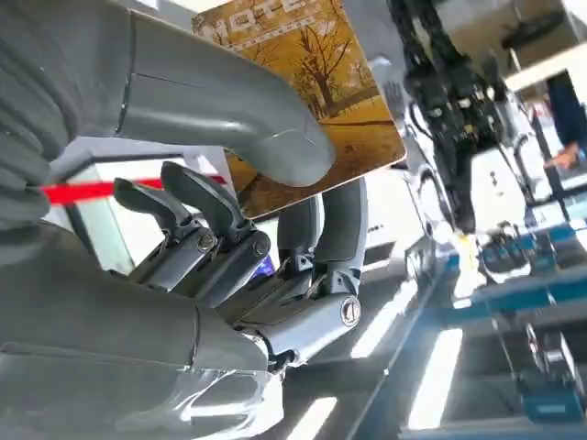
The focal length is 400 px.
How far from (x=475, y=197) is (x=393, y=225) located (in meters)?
5.407

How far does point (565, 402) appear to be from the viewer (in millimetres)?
1780

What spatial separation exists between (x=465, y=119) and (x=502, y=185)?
375 mm

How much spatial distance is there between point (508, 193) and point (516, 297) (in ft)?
9.586

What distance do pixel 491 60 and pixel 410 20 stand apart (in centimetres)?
46.7

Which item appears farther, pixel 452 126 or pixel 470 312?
pixel 470 312

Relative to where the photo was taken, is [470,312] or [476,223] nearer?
[476,223]

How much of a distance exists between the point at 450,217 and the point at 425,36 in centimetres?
96.7

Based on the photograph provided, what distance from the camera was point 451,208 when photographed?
1948 millimetres

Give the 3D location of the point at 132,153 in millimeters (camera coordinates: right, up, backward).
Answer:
(-1393, 579, -3563)

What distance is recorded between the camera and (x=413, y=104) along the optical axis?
6.502 feet

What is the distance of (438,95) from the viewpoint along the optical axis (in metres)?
1.942

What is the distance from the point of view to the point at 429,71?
1.971 m

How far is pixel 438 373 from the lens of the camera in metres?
3.129

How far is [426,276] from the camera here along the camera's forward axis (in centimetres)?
557.2

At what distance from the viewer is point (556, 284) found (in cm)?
391.8

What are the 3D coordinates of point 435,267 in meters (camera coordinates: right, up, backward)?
(2.193, -0.731, -5.982)

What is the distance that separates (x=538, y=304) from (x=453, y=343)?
1.323 meters

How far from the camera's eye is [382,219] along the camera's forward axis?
23.601 ft

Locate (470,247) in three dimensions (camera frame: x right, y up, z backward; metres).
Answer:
(0.914, -0.139, -1.976)
